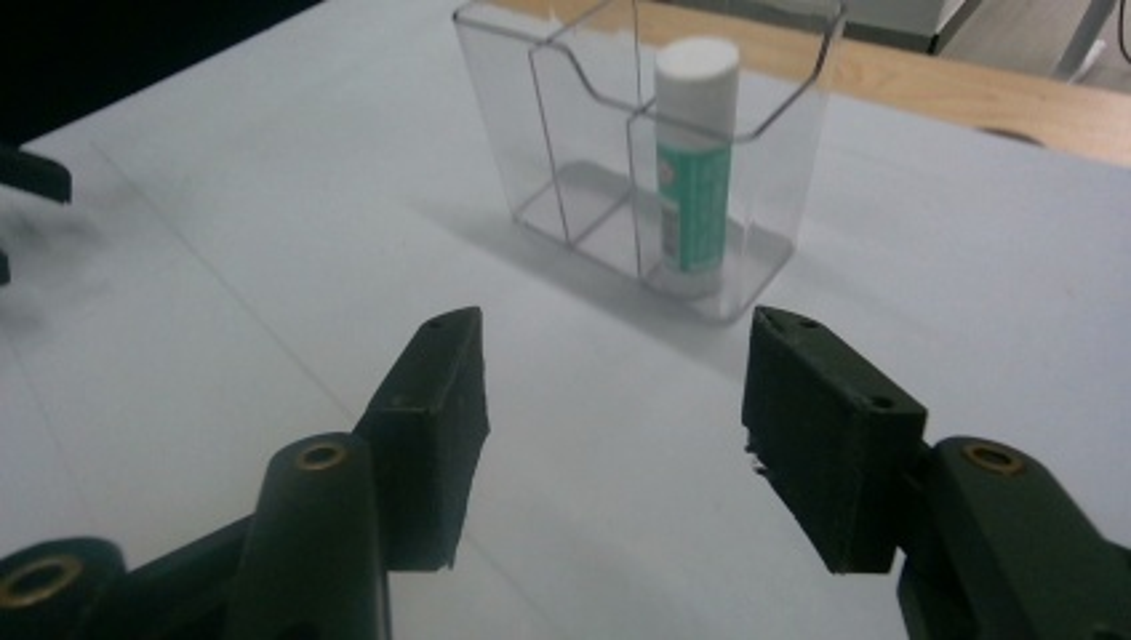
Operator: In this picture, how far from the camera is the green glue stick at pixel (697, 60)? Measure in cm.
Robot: 17 cm
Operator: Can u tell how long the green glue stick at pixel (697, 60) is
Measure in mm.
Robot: 94 mm
